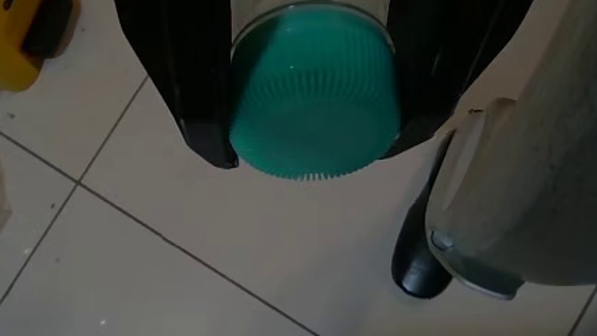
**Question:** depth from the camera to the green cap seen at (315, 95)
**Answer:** 7.9 centimetres.

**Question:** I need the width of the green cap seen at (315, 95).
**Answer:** Around 2.5 centimetres across.

